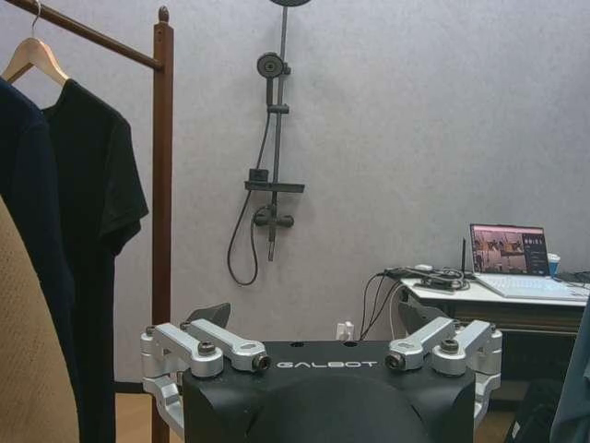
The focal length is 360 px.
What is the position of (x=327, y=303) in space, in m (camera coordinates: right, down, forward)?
(0.160, 0.386, 1.857)

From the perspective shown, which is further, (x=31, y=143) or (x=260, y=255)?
(x=260, y=255)

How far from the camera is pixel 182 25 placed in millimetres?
1718

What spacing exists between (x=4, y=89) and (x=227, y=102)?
137.2 cm

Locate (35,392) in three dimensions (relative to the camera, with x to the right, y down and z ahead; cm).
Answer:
(-28.0, 17.7, 38.6)

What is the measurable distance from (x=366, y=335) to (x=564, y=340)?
893 millimetres

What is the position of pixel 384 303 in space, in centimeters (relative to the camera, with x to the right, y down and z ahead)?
(44.2, 37.8, 181.4)

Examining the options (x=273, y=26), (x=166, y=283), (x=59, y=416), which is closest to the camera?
(x=59, y=416)

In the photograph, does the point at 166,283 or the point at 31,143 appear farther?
the point at 166,283

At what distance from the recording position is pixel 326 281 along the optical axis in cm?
184.6

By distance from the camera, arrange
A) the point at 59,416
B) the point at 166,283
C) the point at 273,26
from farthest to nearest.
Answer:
the point at 273,26, the point at 166,283, the point at 59,416

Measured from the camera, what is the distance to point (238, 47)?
1730 mm

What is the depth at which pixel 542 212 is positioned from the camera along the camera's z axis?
5.966ft

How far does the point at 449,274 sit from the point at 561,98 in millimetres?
1071

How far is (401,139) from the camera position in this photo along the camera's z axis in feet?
5.832

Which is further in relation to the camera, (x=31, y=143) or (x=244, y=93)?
(x=244, y=93)

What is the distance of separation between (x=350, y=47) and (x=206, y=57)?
697 millimetres

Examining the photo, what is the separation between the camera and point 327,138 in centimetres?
177.5

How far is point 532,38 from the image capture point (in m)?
1.733

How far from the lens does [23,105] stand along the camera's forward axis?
0.453 metres

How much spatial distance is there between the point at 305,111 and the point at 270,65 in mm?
298

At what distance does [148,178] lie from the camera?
1.729 meters

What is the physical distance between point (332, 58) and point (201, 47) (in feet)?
2.067
